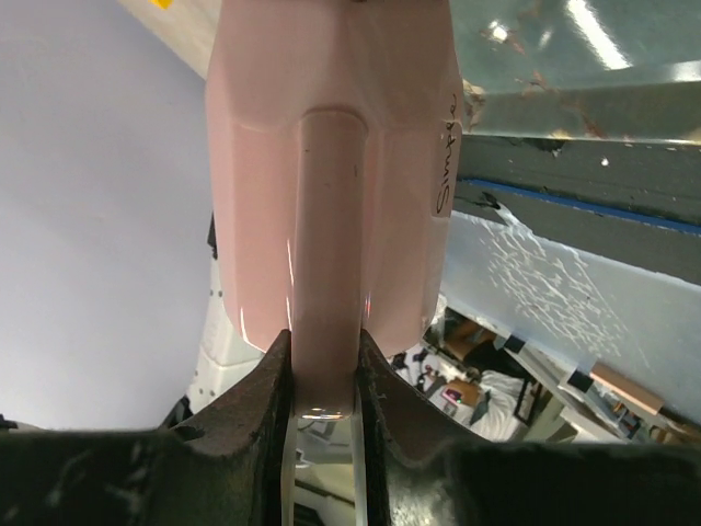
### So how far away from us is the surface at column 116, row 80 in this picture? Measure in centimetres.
62.4 centimetres.

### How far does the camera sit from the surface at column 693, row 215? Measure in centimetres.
21.4 centimetres.

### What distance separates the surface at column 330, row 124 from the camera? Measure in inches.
4.4 inches.

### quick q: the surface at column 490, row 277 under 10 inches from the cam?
No.

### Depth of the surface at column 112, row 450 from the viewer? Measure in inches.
1.5 inches.

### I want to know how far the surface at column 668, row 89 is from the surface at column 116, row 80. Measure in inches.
25.8 inches.

